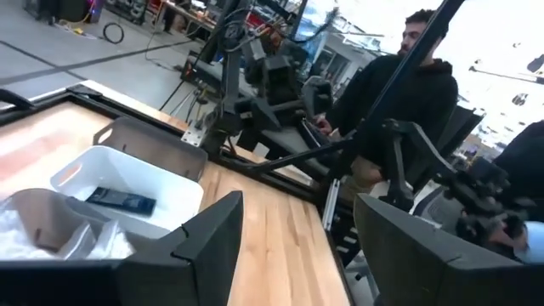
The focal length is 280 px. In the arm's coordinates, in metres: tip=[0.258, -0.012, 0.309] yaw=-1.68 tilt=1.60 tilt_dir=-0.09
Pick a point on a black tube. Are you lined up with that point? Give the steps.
Black tube: pixel (121, 200)
Spot straight below the gripper: below the picture
Gap right in the picture ≈ -0.164 m
Gap up in the picture ≈ 0.313 m
Picture right, in the arm's axes = (cos(yaw), sin(yaw)) = (cos(-1.68), sin(-1.68)) = (-0.109, -0.994)
Picture up, in the arm's axes = (-sin(yaw), cos(yaw)) = (0.994, -0.109)
Move = gap right * picture right + gap up * picture up = -0.164 * (-0.109, -0.994) + 0.313 * (0.994, -0.109) = (0.329, 0.129) m
Target = tip + move = (0.258, -0.012) + (0.329, 0.129) = (0.587, 0.117) m
Length of the move = sqrt(0.329^2 + 0.129^2) = 0.353 m
Lined up (within 0.02 m)? 0.353 >= 0.02, so no
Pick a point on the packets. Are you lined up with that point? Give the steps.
Packets: pixel (82, 243)
Spot straight below the gripper: below the picture
Gap right in the picture ≈ -0.143 m
Gap up in the picture ≈ 0.172 m
Picture right, in the arm's axes = (cos(yaw), sin(yaw)) = (cos(-1.68), sin(-1.68)) = (-0.109, -0.994)
Picture up, in the arm's axes = (-sin(yaw), cos(yaw)) = (0.994, -0.109)
Move = gap right * picture right + gap up * picture up = -0.143 * (-0.109, -0.994) + 0.172 * (0.994, -0.109) = (0.187, 0.123) m
Target = tip + move = (0.258, -0.012) + (0.187, 0.123) = (0.445, 0.111) m
Length of the move = sqrt(0.187^2 + 0.123^2) = 0.224 m
Lined up (within 0.02 m)? 0.224 >= 0.02, so no
